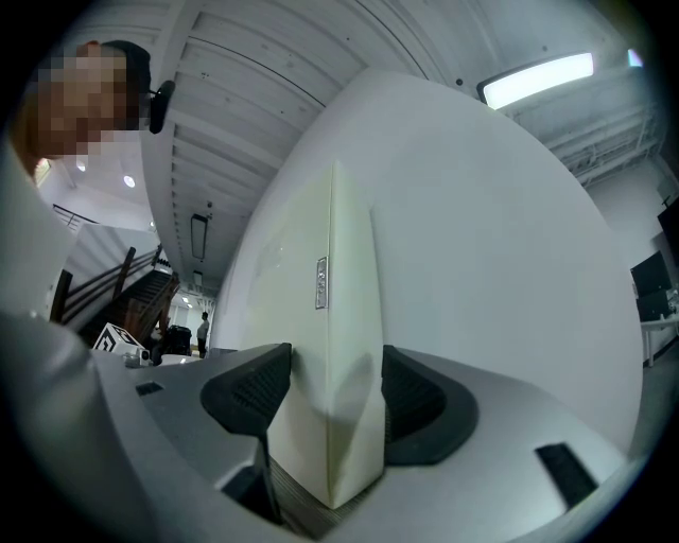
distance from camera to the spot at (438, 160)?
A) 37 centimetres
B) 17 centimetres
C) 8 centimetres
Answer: B)
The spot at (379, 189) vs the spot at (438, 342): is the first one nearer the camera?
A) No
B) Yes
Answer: A)
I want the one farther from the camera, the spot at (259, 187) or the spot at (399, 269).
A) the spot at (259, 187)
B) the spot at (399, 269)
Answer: A)
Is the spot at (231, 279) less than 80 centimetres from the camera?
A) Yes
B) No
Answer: B)
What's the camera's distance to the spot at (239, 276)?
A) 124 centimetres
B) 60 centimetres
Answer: A)
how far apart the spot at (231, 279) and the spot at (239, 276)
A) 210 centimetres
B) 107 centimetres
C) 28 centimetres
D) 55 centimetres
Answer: D)
